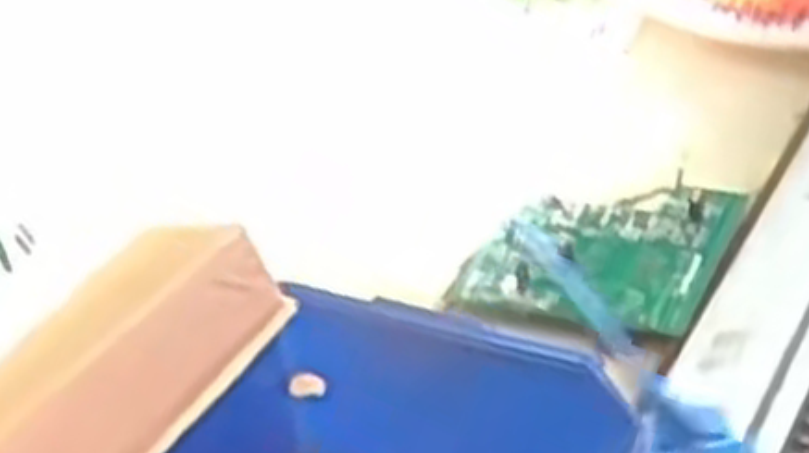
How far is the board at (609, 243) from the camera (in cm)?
56.9
